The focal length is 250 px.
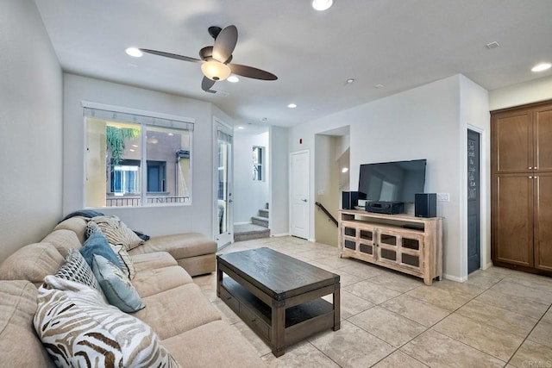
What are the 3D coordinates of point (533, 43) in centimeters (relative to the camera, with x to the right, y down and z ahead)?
(272, -149, 264)

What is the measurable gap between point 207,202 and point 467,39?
13.8 feet

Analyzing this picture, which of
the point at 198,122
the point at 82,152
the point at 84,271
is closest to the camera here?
the point at 84,271

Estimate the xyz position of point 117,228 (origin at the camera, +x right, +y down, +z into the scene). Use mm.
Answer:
(-1912, 542, 3021)

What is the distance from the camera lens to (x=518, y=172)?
3754mm

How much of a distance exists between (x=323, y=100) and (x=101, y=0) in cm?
331

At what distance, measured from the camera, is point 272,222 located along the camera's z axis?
6273mm

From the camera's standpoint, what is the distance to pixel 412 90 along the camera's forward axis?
3.88 metres

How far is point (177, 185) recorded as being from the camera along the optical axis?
4371 millimetres

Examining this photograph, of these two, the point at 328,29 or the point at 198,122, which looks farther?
the point at 198,122

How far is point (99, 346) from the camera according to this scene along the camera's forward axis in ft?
2.32

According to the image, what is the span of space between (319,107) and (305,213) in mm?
2493

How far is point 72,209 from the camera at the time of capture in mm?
3461

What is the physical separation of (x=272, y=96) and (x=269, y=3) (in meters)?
2.17

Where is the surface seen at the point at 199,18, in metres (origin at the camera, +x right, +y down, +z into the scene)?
(-0.69, -1.49, 2.25)

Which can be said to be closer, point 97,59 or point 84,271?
point 84,271

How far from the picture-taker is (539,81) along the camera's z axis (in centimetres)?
356

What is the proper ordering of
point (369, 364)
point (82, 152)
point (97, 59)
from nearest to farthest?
point (369, 364)
point (97, 59)
point (82, 152)

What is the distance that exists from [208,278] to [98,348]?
114 inches

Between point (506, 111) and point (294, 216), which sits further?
point (294, 216)

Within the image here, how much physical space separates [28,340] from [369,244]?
392 centimetres

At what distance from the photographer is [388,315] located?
8.07 feet

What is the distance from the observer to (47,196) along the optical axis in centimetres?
264
